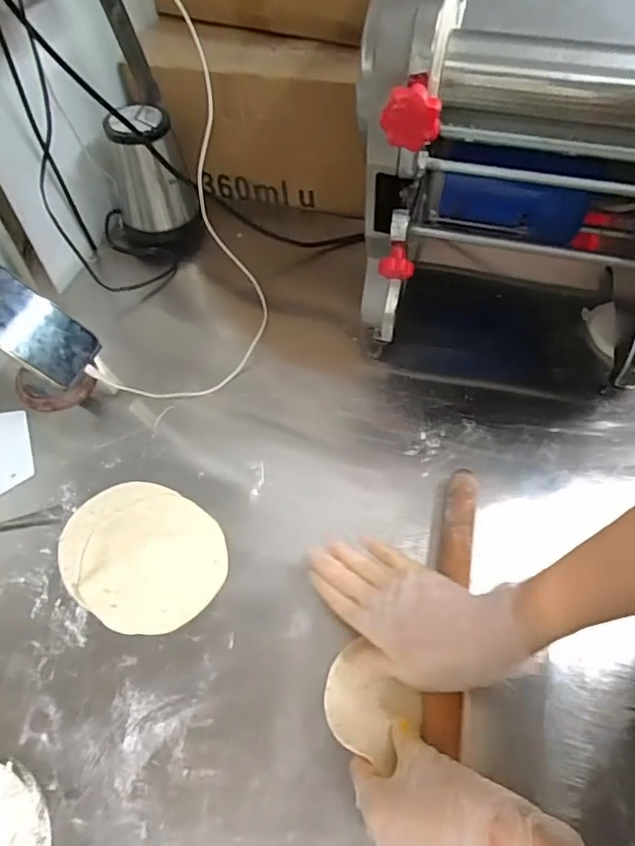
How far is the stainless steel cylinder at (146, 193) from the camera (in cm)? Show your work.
Edge pixels: (139, 103), (168, 262)
Real size ~ 22.2 cm
Size in pixels = sqrt((168 - 139)**2 + (262 - 103)**2) = 162 px
Focal length ~ 560 px
Distance = focal length * real size / size in pixels = 560 * 22.2 / 162 = 76.7 cm
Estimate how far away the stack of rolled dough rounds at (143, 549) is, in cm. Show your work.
Edge pixels: (57, 559), (228, 559)
Real size ~ 16.8 cm
Size in pixels = 228 - 57 = 171 px
Distance = focal length * real size / size in pixels = 560 * 16.8 / 171 = 55.0 cm
